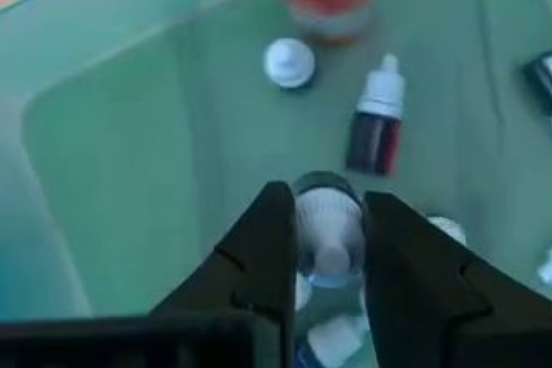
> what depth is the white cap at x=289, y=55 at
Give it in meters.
0.228 m or so.
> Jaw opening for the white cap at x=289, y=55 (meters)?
It's about 0.021 m across.
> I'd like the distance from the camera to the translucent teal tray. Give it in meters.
0.245 m or so.
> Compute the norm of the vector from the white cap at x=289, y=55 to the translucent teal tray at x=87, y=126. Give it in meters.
Around 0.099 m.
